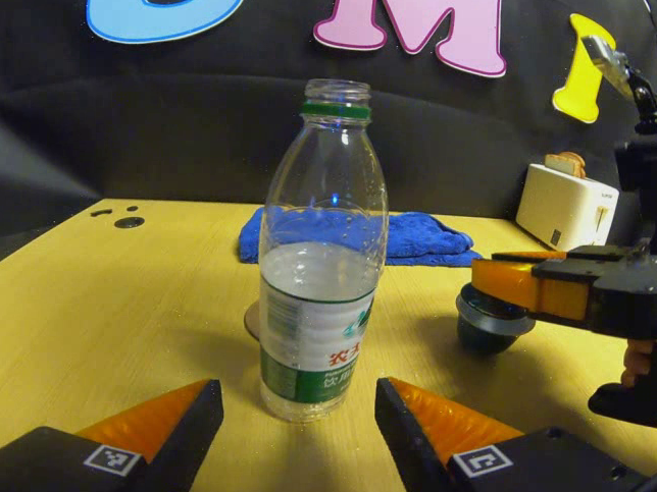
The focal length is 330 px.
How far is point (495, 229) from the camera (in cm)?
55.9
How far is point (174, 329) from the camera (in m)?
0.270
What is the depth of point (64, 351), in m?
0.221
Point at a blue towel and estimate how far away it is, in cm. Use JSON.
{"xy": [425, 243], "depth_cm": 41.7}
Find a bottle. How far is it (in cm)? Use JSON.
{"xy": [325, 203], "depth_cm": 12.8}
